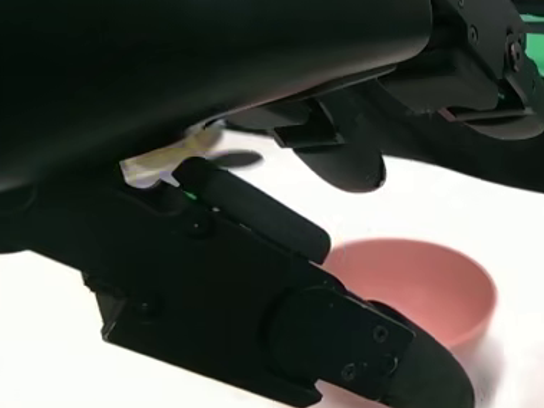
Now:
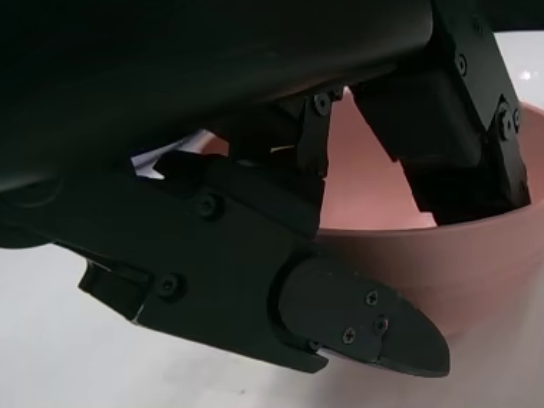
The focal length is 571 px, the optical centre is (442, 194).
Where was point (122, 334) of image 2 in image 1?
hidden
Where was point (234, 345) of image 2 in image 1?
on the gripper
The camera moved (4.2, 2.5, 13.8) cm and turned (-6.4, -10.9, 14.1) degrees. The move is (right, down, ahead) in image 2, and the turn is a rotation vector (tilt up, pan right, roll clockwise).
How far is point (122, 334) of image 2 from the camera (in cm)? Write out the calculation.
Match in image 1: hidden, so can't triangulate
Depth ≈ 24.2 cm
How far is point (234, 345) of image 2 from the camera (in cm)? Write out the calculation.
Match in image 1: it moves with the camera, so can't triangulate
Depth ≈ 9.3 cm
